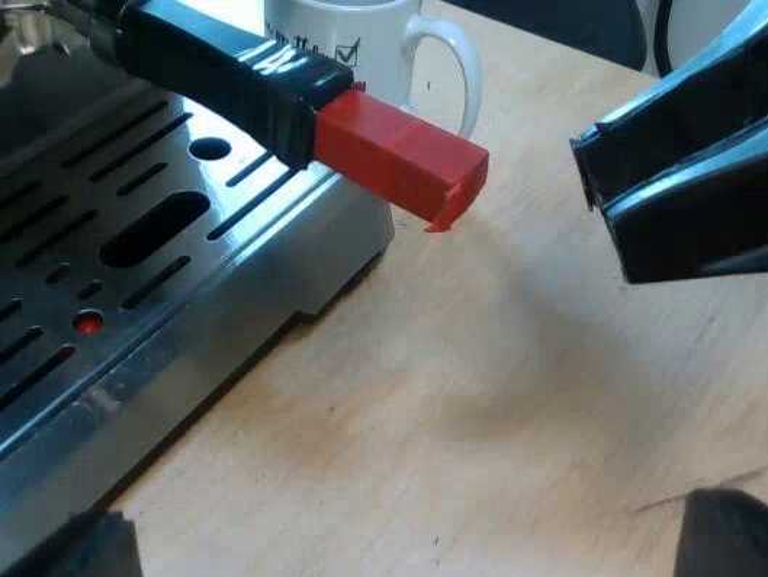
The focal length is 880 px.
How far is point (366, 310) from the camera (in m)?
0.420
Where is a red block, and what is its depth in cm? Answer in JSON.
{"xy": [399, 151], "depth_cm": 23.3}
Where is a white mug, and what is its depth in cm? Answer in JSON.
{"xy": [379, 50], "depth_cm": 44.0}
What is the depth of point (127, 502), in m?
0.338
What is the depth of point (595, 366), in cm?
40.8
